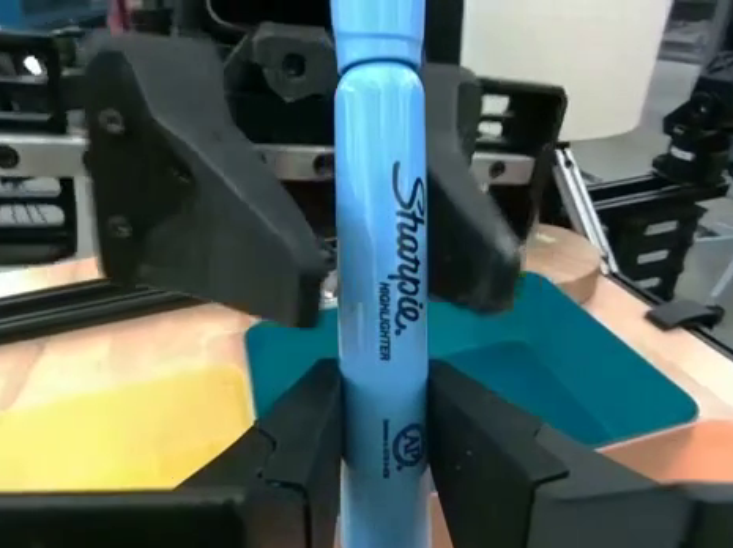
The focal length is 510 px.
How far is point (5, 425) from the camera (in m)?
0.345
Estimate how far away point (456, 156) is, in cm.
10.4
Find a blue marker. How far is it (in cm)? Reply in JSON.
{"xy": [379, 24], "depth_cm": 8.6}
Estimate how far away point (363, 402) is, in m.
0.091
